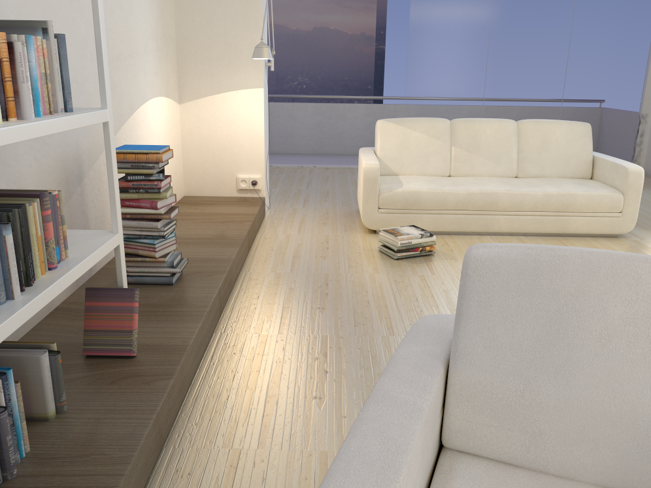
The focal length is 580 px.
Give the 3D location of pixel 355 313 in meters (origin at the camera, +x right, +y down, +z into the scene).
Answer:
(0.16, 0.37, 3.08)

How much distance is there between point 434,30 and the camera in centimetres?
712

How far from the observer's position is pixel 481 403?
4.34 ft

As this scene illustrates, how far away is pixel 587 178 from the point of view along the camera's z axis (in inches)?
197

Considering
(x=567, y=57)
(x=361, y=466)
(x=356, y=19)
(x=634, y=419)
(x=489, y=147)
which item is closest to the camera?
(x=361, y=466)

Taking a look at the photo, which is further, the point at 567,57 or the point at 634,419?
the point at 567,57

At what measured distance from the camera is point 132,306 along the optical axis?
2.23 metres

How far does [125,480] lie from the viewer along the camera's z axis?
160cm

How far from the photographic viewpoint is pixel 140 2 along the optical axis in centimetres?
380

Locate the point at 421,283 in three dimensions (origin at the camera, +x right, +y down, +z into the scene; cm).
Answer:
(59, 24, 354)

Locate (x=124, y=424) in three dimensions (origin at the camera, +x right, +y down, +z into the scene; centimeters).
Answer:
(-63, 57, 182)

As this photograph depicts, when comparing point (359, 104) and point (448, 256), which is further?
point (359, 104)

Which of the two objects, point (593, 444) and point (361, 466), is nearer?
point (361, 466)

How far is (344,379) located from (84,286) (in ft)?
4.76

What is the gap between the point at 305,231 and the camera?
4.63 m

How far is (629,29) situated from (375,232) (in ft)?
15.9

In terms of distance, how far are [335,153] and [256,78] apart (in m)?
3.94

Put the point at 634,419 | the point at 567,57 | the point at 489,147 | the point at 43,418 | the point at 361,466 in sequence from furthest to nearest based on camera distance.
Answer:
the point at 567,57 → the point at 489,147 → the point at 43,418 → the point at 634,419 → the point at 361,466

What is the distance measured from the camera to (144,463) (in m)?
1.76

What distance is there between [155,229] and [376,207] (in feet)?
6.73

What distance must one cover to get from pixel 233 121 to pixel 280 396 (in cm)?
313

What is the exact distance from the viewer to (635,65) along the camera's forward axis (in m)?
7.23

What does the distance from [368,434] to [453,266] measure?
287 cm
